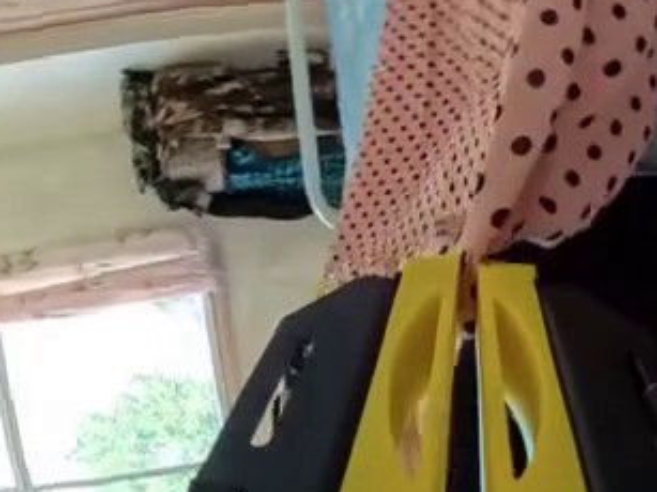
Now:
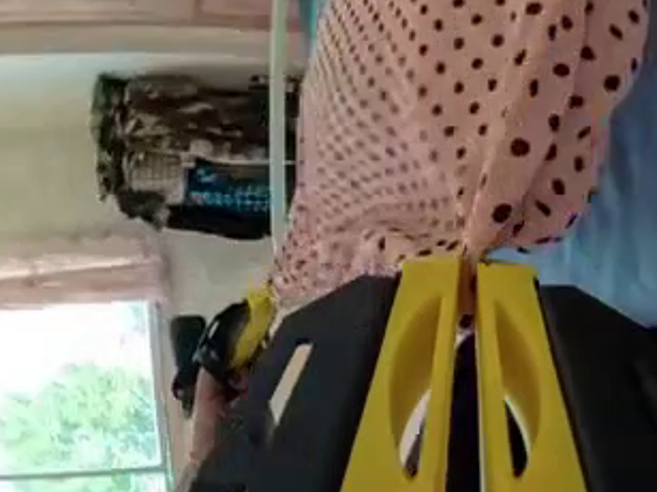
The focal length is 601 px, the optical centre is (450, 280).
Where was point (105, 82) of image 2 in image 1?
[131, 76]
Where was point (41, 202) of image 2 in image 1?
[82, 205]
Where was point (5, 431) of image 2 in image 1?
[83, 448]
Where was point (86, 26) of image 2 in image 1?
[103, 20]
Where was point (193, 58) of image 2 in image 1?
[215, 39]
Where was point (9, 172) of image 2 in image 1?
[48, 181]
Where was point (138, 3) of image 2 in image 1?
out of view
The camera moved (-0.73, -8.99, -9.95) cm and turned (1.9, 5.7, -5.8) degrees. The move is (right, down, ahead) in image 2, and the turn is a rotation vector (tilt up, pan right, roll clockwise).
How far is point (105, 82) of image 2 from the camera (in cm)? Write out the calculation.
Same point in image 1: (131, 76)
Lens distortion: too large to triangulate
Depth by eye ≈ 222.4 cm
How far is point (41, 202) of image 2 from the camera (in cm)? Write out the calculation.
Same point in image 1: (82, 205)
Lens distortion: too large to triangulate
Depth by eye ≈ 271.4 cm
